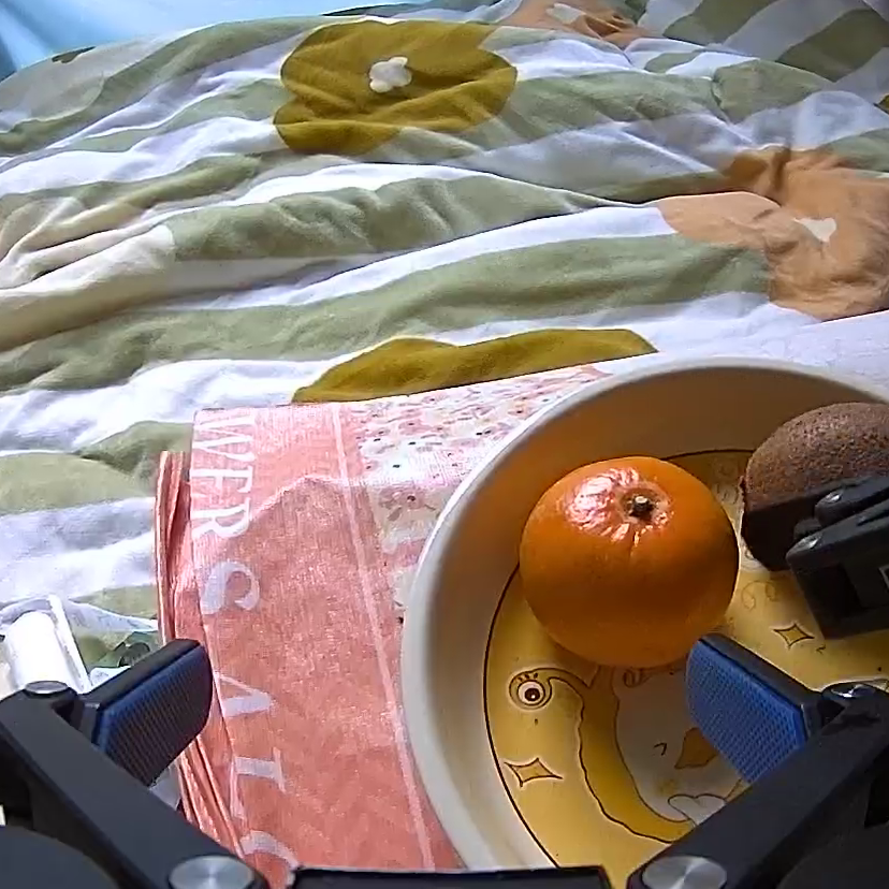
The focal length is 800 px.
1. Estimate where the kiwi is relative to the camera in 3D, returning x, y, z in cm with axes x right, y down, z forward.
(10.9, -0.6, 21.0)
